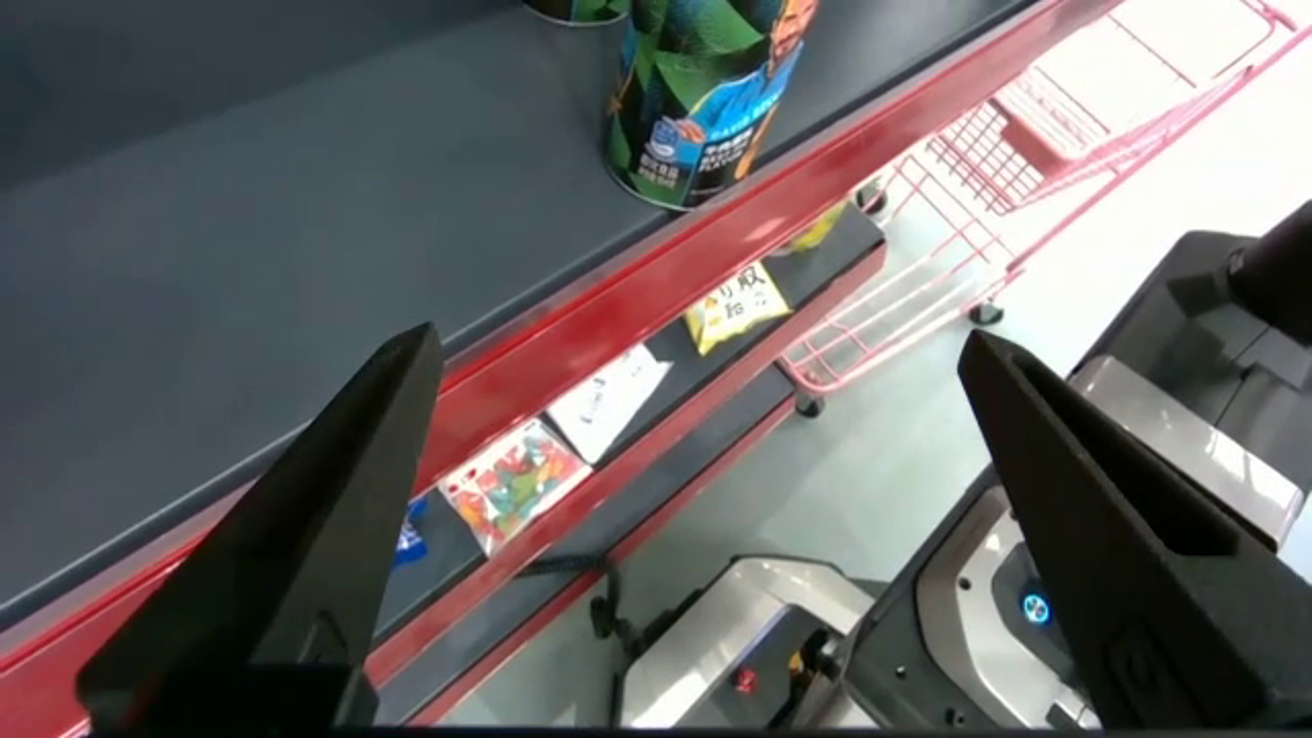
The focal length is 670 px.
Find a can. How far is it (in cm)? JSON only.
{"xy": [712, 50], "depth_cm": 22.7}
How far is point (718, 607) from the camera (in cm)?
96.9
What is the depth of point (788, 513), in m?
1.315
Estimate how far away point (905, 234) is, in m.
1.670
